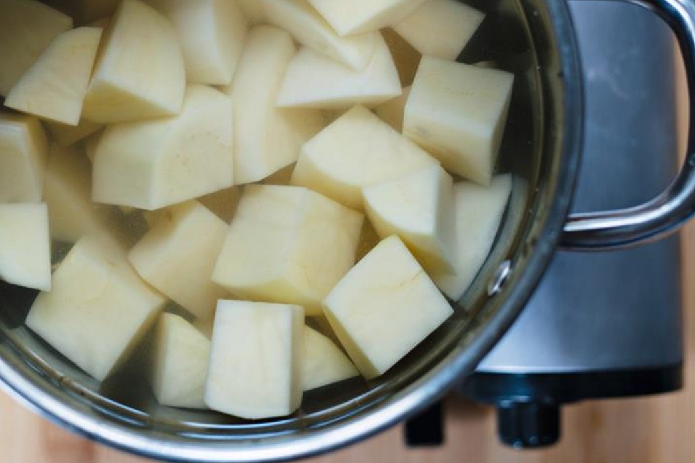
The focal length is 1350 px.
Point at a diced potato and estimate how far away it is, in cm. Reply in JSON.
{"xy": [260, 113], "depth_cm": 46.0}
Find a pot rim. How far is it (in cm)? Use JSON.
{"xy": [308, 437], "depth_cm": 41.5}
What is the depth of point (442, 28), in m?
0.464
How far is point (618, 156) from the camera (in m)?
0.497
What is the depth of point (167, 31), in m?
0.461
